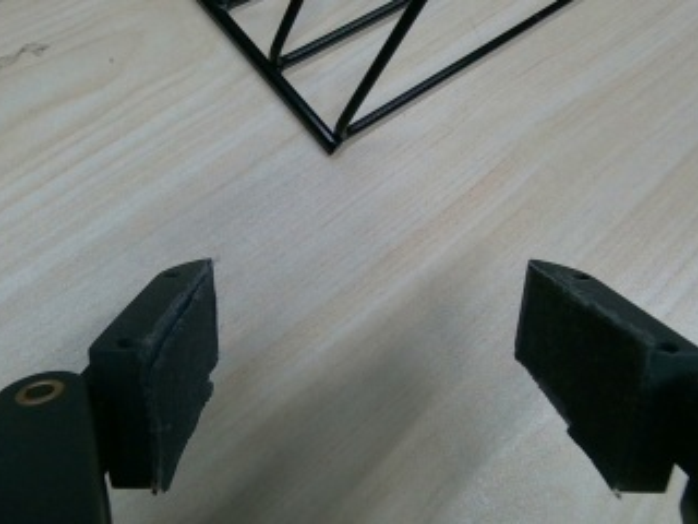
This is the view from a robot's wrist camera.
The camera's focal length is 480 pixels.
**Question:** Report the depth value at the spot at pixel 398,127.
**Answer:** 15.6 centimeters

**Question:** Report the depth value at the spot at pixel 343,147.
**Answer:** 15.0 centimeters

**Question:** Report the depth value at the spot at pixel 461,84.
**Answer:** 16.6 centimeters

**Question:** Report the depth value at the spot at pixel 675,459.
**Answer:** 7.3 centimeters

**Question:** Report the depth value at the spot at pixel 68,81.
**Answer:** 14.3 centimeters

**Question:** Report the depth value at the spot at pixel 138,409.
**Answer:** 6.6 centimeters

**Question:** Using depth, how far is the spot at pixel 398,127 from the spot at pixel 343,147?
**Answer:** 2.0 centimeters

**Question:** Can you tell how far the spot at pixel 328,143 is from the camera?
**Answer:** 14.7 centimeters

